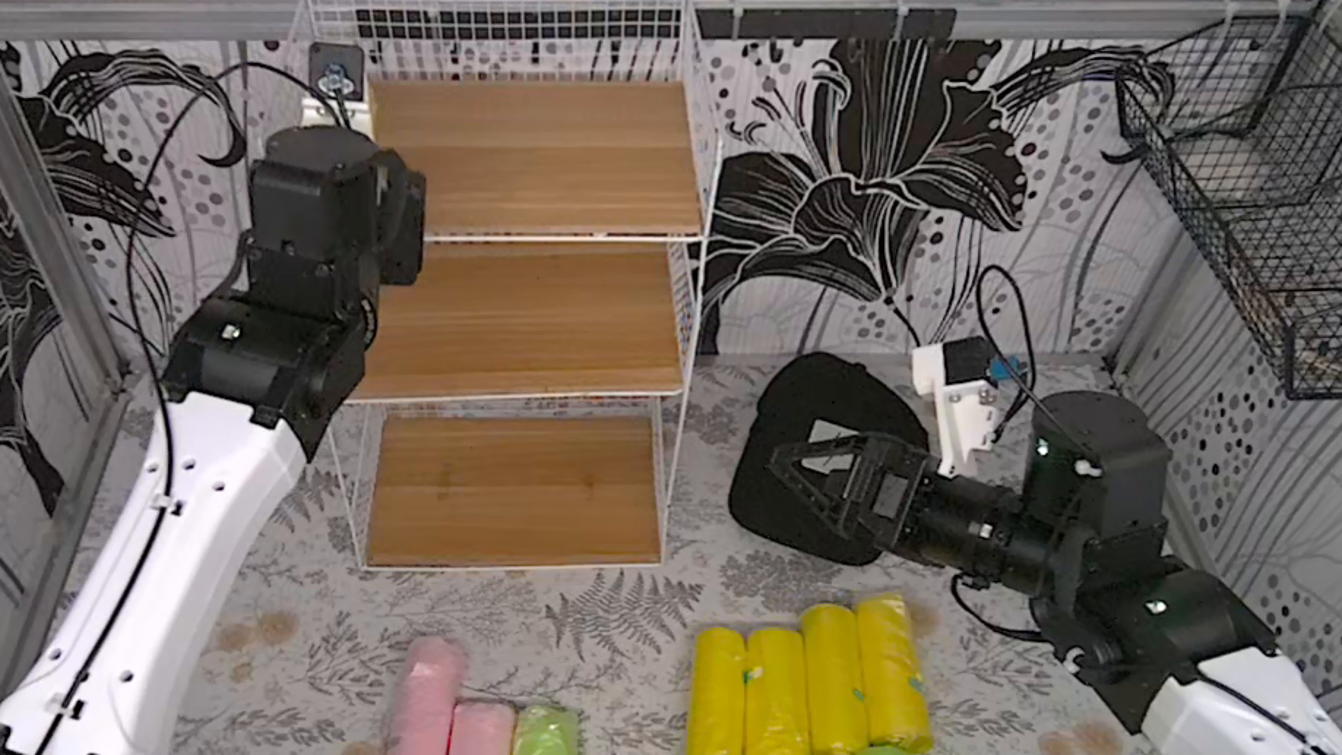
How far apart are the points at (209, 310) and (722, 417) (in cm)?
74.5
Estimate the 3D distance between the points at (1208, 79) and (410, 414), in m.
0.847
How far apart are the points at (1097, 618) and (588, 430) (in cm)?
68.8
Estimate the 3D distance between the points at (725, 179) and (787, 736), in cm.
55.4
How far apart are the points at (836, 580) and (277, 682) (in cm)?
54.3
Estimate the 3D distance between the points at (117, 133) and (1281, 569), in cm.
120.0
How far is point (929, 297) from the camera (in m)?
1.219
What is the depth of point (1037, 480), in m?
0.596
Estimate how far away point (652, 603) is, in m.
1.035
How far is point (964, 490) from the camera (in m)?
0.654
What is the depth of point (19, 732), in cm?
44.5
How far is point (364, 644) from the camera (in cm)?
100.9
